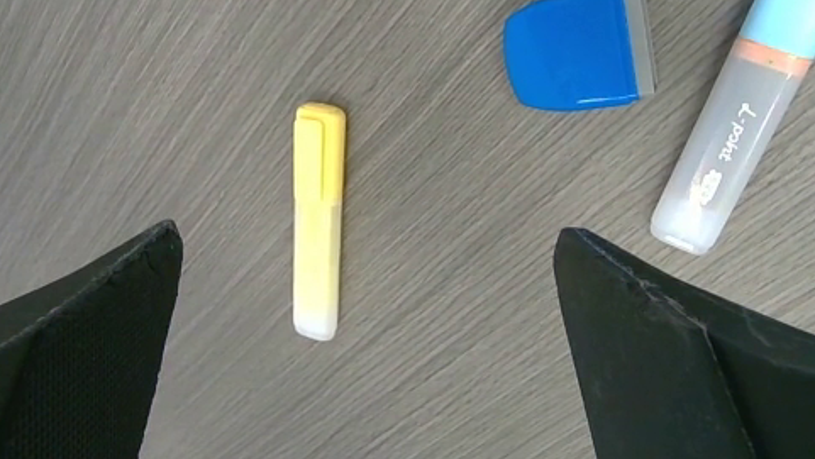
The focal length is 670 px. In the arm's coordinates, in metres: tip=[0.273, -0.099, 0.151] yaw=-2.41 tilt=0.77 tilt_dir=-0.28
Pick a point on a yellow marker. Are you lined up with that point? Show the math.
Yellow marker: at (322, 122)
Spot straight below the gripper: (530, 122)
Gap right in the picture ≈ -0.089 m
Gap up in the picture ≈ -0.006 m
Picture right, in the arm's axes = (cos(yaw), sin(yaw)) = (cos(-2.41), sin(-2.41)) = (-0.744, -0.668)
Picture up, in the arm's axes = (-sin(yaw), cos(yaw)) = (0.668, -0.744)
Move = gap right × picture right + gap up × picture up = -0.089 × (-0.744, -0.668) + (-0.006) × (0.668, -0.744) = (0.062, 0.064) m
Target = tip + move = (0.273, -0.099) + (0.062, 0.064) = (0.335, -0.035) m
Distance to move = √(0.062² + 0.064²) = 0.089 m
Lined up (within 0.02 m)? 0.089 ≥ 0.02, so no
